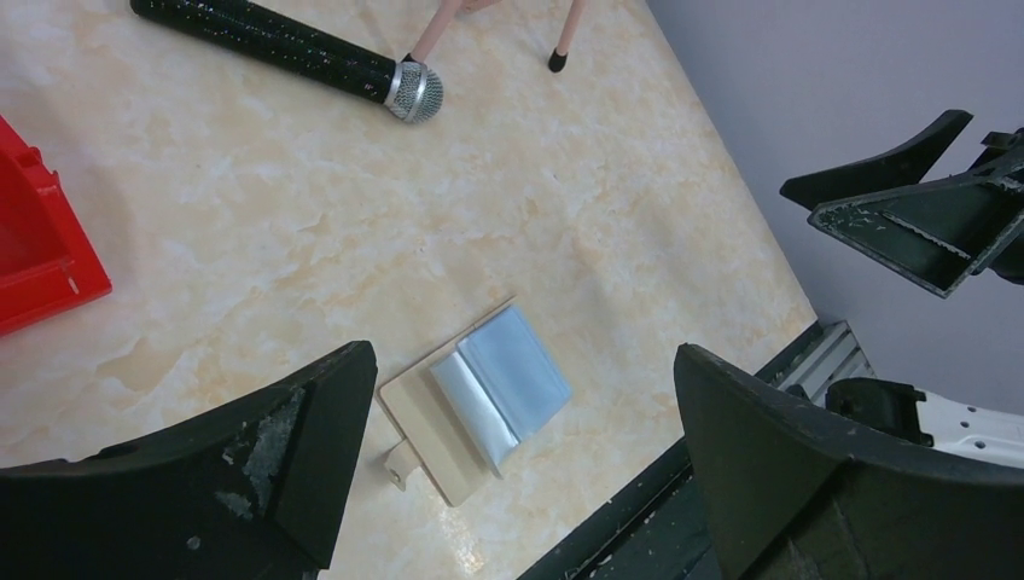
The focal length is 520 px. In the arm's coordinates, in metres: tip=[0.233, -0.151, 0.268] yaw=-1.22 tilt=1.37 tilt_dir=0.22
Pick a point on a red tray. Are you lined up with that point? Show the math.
Red tray: pixel (54, 278)
Going straight down, the gripper lands at: (323, 466)
Offset right in the image ≈ -0.159 m
Offset up in the image ≈ 0.076 m
Image right, in the arm's axes = (cos(yaw), sin(yaw)) = (cos(-1.22), sin(-1.22)) = (0.344, -0.939)
Image up, in the arm's axes = (-sin(yaw), cos(yaw)) = (0.939, 0.344)
Move = offset right * image right + offset up * image up = -0.159 * (0.344, -0.939) + 0.076 * (0.939, 0.344) = (0.017, 0.175) m
Goal = tip + move = (0.233, -0.151) + (0.017, 0.175) = (0.250, 0.024) m
Distance to move = sqrt(0.017^2 + 0.175^2) = 0.176 m
Lined up (within 0.02 m)? 0.176 >= 0.02, so no
